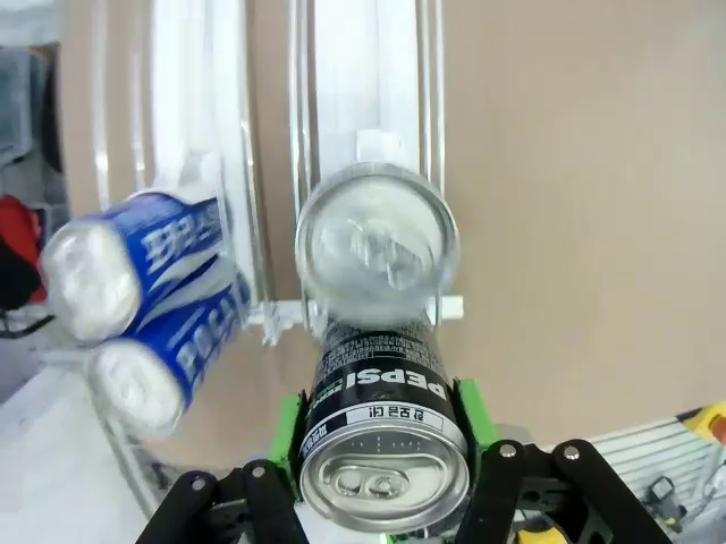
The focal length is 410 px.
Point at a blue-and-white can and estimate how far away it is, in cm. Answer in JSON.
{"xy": [115, 261], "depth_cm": 13.8}
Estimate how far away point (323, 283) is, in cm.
14.0
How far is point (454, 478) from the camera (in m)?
0.109
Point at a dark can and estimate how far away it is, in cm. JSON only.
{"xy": [383, 469], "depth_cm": 10.9}
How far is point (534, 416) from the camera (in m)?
0.340
